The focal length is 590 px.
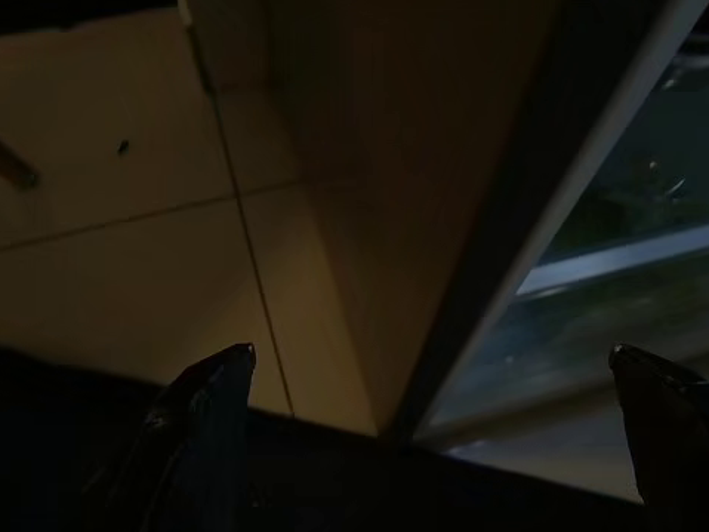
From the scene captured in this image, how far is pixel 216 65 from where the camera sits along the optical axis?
2.694 ft

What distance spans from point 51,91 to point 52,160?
0.371 feet

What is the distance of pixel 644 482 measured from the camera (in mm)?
93

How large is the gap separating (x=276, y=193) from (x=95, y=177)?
0.241 m

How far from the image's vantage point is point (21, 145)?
0.830 m

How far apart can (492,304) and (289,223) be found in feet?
1.810

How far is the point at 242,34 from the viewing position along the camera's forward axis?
0.782 meters

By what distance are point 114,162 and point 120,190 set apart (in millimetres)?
43

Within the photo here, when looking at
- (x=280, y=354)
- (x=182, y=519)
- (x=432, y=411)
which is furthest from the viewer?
(x=280, y=354)

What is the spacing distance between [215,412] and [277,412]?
574 millimetres

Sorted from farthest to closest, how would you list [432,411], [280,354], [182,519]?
1. [280,354]
2. [432,411]
3. [182,519]

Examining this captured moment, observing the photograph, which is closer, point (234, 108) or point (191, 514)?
point (191, 514)

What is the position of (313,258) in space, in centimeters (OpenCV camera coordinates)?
(-5.0, -0.9, 75.1)

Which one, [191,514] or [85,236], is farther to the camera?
[85,236]

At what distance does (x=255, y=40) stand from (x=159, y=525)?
2.621 ft

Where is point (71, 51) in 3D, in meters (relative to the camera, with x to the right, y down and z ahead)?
(-0.407, -0.310, 0.897)

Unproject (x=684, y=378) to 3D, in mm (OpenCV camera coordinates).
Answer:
(49, 17, 85)

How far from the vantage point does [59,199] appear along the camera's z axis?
0.803 meters

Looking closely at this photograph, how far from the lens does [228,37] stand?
78.4 cm

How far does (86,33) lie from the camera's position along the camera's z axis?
912 millimetres

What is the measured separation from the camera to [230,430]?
95 mm

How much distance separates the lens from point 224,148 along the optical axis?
82.1 cm

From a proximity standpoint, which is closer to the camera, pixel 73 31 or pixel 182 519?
pixel 182 519
